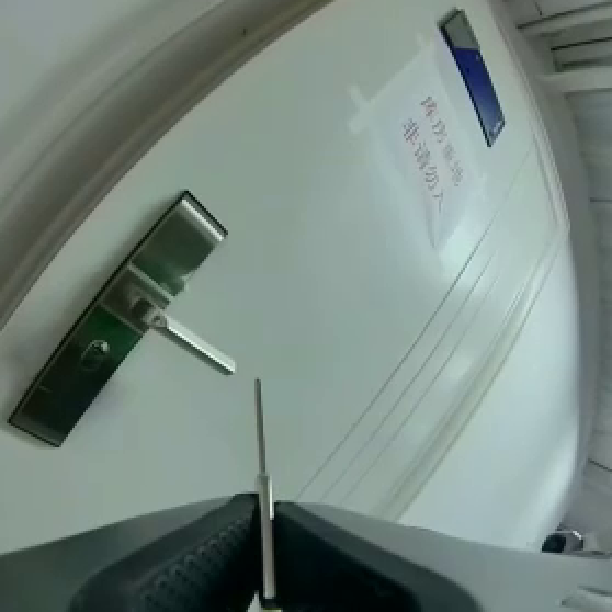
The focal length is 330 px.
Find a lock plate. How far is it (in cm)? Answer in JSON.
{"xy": [115, 327], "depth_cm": 33.7}
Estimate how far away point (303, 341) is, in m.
0.473
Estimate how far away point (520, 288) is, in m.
0.789
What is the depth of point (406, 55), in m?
0.404
